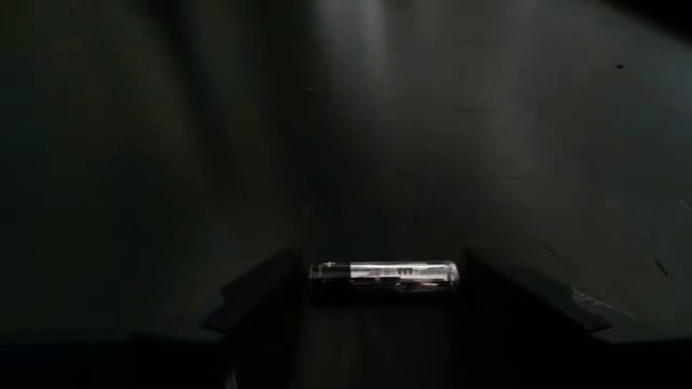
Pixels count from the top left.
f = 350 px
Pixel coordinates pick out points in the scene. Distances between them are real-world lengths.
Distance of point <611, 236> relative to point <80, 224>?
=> 17.8 cm
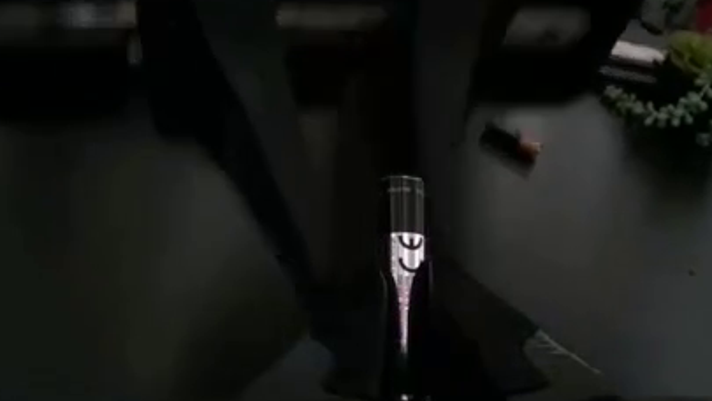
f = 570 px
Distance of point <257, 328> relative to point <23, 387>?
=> 9.6 cm
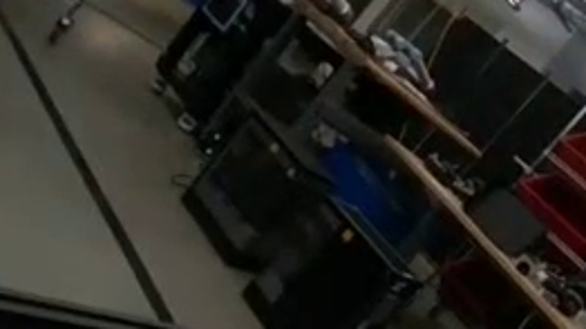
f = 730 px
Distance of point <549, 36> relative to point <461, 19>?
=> 58.4 cm
